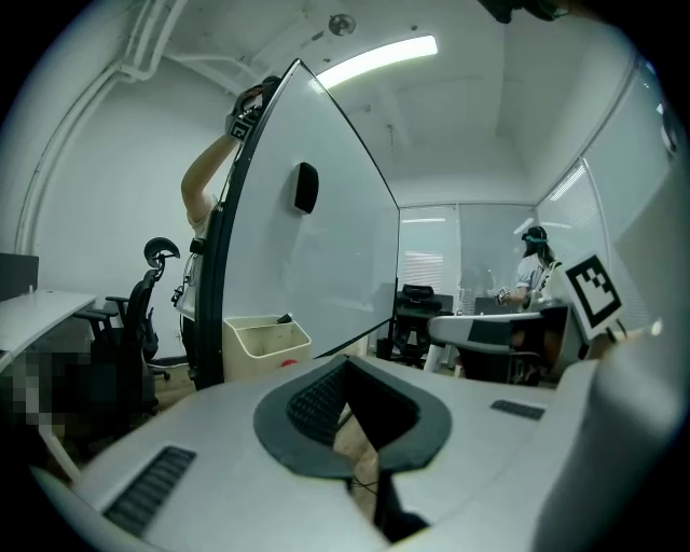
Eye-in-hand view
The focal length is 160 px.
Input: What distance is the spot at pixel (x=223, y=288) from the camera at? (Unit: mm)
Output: 227 mm
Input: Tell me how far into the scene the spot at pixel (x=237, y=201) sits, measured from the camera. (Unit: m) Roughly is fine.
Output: 0.23 m
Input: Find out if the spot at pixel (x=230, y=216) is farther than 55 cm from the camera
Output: No
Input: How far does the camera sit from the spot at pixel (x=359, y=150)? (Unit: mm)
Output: 609 mm
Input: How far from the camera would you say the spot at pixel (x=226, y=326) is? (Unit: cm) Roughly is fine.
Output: 21 cm
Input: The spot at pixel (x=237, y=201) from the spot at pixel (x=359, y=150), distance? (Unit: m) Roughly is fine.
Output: 0.62 m
